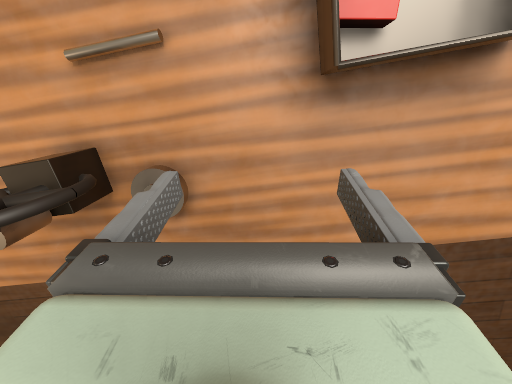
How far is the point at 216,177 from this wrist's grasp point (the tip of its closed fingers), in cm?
23.9

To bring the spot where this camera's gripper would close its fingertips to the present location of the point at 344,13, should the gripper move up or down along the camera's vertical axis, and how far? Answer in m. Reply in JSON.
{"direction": "up", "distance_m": 0.201}

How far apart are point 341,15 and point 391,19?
58 mm

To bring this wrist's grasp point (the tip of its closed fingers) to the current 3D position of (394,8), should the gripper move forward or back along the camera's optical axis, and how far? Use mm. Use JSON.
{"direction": "forward", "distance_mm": 101}

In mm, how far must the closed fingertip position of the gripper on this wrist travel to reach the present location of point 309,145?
226

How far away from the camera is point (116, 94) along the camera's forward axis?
0.354 meters

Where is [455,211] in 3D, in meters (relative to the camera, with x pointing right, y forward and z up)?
(0.333, 0.387, -0.033)

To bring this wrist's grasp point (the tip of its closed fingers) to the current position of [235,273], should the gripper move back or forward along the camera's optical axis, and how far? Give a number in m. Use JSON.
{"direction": "back", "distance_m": 0.097}

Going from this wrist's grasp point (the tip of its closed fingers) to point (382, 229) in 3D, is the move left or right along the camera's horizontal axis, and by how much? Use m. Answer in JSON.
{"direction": "right", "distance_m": 0.053}

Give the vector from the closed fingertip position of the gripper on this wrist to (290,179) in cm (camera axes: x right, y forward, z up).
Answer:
(5.6, 22.1, 1.4)

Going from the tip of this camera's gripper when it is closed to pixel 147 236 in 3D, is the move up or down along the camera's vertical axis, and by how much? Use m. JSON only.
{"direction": "down", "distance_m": 0.030}

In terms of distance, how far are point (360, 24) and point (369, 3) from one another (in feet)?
0.078

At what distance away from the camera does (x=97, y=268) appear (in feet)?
0.230

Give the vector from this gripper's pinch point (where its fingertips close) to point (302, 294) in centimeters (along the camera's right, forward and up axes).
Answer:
(1.1, -10.2, -3.4)

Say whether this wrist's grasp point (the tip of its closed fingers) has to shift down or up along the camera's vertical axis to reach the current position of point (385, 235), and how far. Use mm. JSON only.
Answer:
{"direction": "down", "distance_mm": 25}

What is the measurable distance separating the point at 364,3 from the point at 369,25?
32 millimetres

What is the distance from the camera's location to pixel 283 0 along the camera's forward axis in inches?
11.80

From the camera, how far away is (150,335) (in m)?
0.052

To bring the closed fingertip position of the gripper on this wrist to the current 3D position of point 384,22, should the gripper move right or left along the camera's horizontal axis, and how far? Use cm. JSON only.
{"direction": "right", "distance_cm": 15.3}

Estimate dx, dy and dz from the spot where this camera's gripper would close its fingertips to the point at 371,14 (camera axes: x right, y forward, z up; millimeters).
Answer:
(132, 105, 199)
